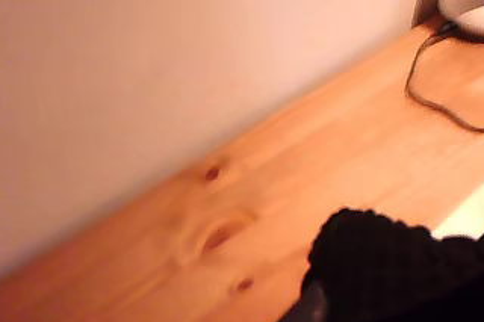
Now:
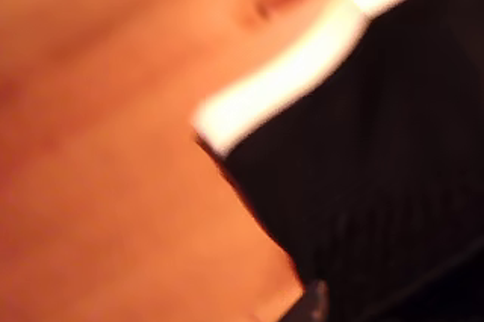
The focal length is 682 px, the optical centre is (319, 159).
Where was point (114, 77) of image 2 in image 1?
out of view
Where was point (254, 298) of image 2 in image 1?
out of view
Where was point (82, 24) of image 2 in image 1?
out of view
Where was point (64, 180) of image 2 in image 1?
out of view
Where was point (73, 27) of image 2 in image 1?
out of view
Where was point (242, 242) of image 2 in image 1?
out of view
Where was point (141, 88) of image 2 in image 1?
out of view
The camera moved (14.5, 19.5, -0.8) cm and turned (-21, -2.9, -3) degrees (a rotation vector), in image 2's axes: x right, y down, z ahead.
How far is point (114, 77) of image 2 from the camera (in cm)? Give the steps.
Match in image 1: out of view, so can't triangulate
Depth ≈ 43.8 cm
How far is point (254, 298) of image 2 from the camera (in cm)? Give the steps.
Match in image 1: out of view, so can't triangulate
Depth ≈ 36.9 cm
